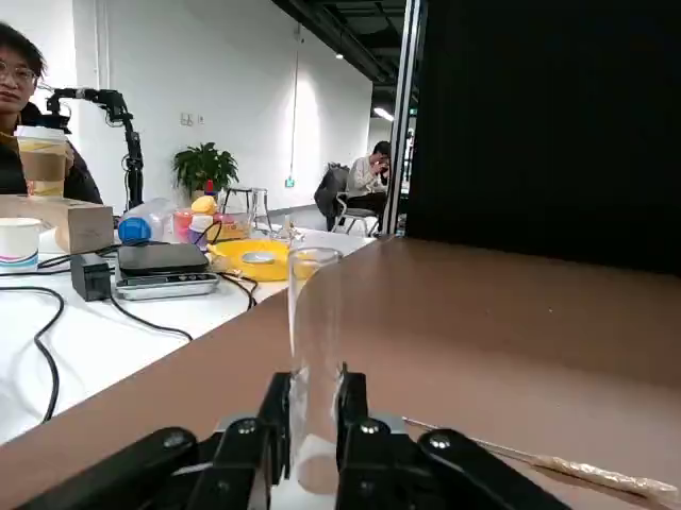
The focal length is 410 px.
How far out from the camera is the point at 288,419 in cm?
14.0

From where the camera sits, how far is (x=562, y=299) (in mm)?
769

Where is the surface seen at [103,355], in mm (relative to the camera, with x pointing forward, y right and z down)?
(431, -251, 100)

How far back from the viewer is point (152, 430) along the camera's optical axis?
0.315 metres

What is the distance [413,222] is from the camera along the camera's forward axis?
50.86 inches

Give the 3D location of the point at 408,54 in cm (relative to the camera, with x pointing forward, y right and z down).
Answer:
(116.9, 18.7, -58.8)

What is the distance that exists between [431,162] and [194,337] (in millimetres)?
950

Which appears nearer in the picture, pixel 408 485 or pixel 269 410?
pixel 408 485

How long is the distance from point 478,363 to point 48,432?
0.411m

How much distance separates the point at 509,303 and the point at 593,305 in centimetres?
16.9

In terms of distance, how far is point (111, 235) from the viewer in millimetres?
854

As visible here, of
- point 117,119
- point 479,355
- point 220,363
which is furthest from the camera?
point 117,119

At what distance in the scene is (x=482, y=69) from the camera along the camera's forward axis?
44.72 inches

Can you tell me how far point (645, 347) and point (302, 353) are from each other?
612 mm

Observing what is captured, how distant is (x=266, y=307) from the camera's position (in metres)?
0.591

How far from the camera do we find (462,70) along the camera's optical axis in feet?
3.783

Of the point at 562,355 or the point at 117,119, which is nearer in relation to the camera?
the point at 562,355

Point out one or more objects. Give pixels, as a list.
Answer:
- clear glass test tube [314, 361]
